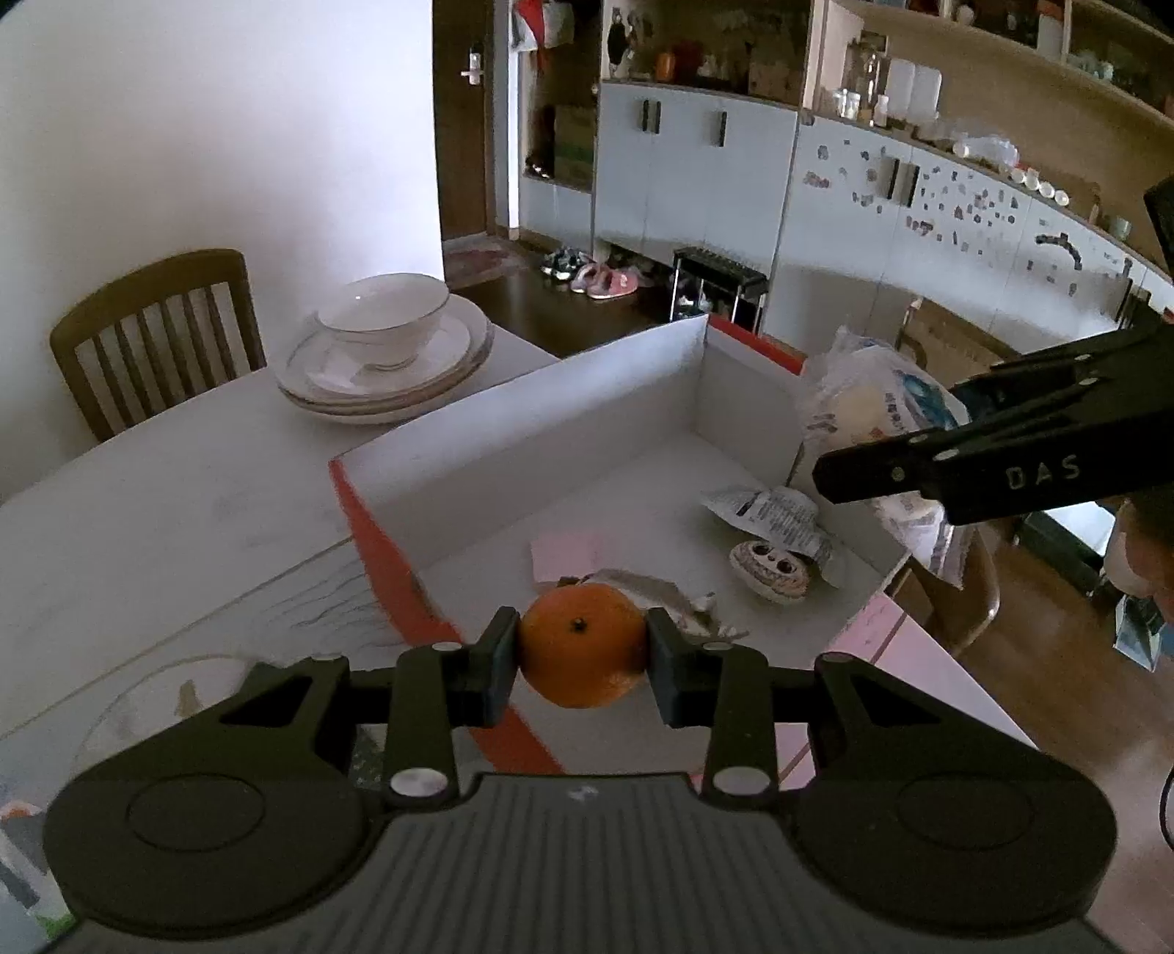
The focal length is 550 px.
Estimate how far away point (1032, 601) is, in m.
1.220
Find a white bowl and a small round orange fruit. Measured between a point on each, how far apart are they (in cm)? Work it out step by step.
White bowl: at (385, 319), depth ~ 43.2 cm
Small round orange fruit: at (580, 637), depth ~ 13.8 cm
Offset in the image plane ~ 24.7 cm
Depth offset = 43.2 - 13.8 = 29.4 cm
Straight-line distance = sqrt(offset in the image plane**2 + depth offset**2) = sqrt(24.7**2 + 29.4**2) = 38.4 cm
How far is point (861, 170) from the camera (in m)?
1.381
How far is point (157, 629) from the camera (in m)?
0.281
